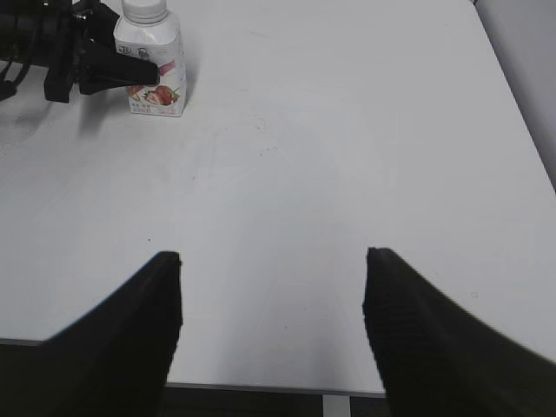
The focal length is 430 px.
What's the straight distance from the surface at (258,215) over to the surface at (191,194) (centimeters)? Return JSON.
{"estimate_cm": 6.7}
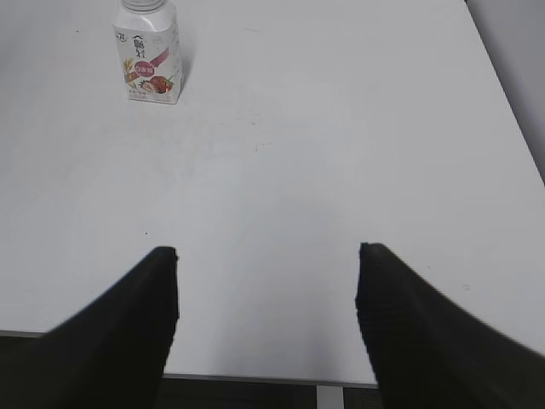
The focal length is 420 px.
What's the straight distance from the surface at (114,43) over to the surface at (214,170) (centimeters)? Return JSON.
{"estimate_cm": 23.4}
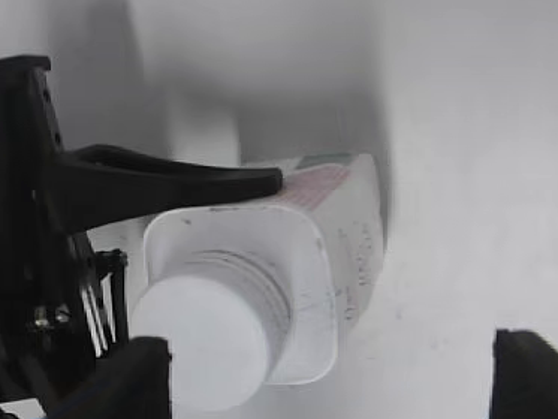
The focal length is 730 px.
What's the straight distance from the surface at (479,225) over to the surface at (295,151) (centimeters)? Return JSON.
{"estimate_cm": 7.9}
